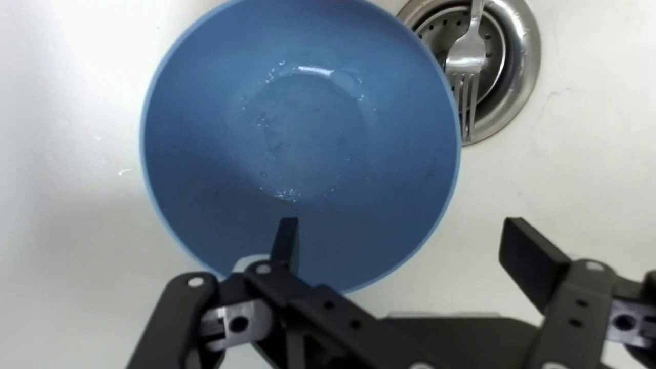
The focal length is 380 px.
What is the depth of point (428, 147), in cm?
22.9
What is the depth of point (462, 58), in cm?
25.8
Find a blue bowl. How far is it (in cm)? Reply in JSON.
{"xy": [299, 126], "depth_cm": 26.1}
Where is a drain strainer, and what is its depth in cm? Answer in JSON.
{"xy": [436, 18], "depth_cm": 24.9}
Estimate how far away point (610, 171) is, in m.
0.283
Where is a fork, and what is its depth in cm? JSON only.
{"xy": [465, 58], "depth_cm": 25.8}
